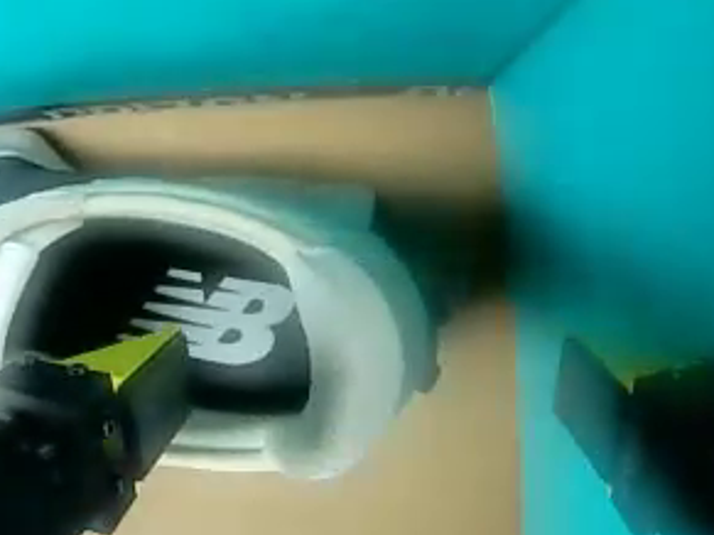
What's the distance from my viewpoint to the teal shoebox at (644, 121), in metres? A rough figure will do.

That's 0.10 m.

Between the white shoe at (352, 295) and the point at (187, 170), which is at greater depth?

The point at (187, 170) lies farther out.

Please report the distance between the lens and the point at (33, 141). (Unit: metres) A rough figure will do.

Roughly 0.19 m.

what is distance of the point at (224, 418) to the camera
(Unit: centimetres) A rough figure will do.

I'd estimate 12 cm.

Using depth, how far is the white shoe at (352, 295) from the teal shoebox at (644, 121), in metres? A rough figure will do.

I'd say 0.08 m.

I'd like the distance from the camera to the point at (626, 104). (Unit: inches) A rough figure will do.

About 4 in from the camera.

